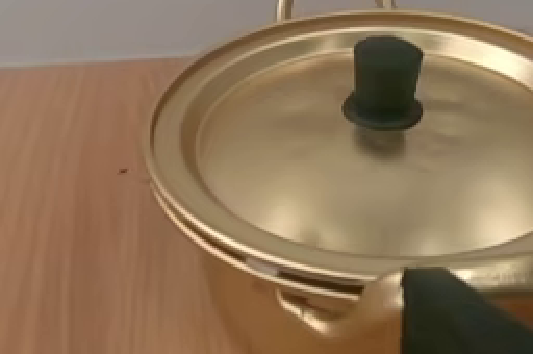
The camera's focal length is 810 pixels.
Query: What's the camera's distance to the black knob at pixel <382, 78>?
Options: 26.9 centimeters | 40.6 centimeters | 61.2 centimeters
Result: 26.9 centimeters
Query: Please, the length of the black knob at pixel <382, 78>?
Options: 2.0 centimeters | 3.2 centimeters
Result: 3.2 centimeters
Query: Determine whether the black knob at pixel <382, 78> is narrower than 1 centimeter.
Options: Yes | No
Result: No
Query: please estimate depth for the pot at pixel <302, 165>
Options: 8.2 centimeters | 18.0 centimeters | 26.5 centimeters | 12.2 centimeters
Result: 26.5 centimeters
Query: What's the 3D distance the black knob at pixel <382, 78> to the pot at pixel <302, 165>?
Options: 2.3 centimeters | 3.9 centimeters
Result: 3.9 centimeters
